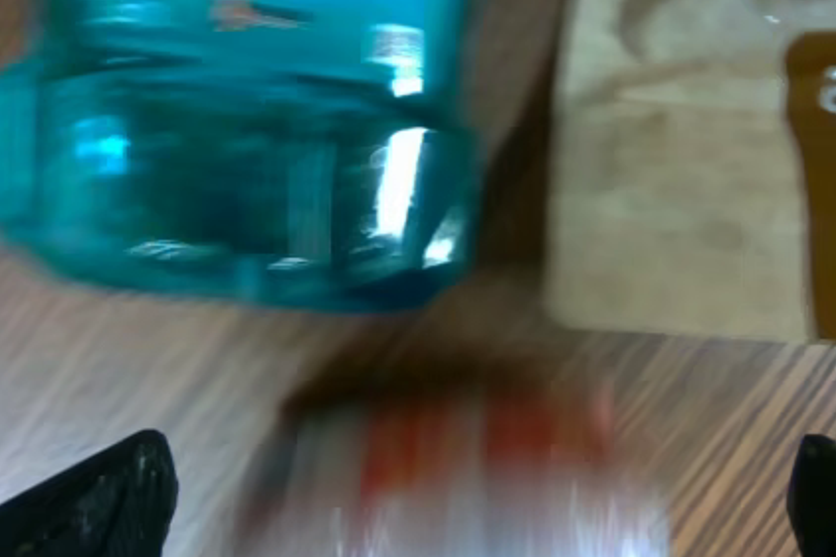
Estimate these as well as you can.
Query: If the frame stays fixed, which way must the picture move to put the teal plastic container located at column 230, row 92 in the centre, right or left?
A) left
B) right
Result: B
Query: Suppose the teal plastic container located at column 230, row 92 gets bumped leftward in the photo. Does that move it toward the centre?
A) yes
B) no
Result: B
